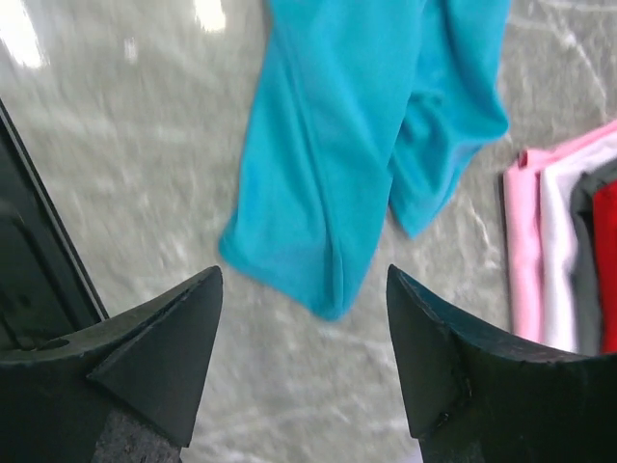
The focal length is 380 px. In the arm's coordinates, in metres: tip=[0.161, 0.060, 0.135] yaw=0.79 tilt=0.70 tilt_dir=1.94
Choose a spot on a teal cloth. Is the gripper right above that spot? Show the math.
Teal cloth: at (376, 106)
Spot straight below the gripper: (256, 219)
Error right in the image ~ 0.074 m
Error up in the image ~ 0.070 m
Image right, in the arm's axes = (cos(yaw), sin(yaw)) = (cos(0.79), sin(0.79)) = (0.704, 0.710)
Image up, in the arm's axes = (-sin(yaw), cos(yaw)) = (-0.710, 0.704)
Move = error right * image right + error up * image up = 0.074 * (0.704, 0.710) + 0.070 * (-0.710, 0.704) = (0.002, 0.102) m
New position = tip + move = (0.161, 0.060) + (0.002, 0.102) = (0.163, 0.162) m
Length of the move = sqrt(0.002**2 + 0.102**2) = 0.102 m
Lined up (within 0.02 m)? 0.102 >= 0.02, so no
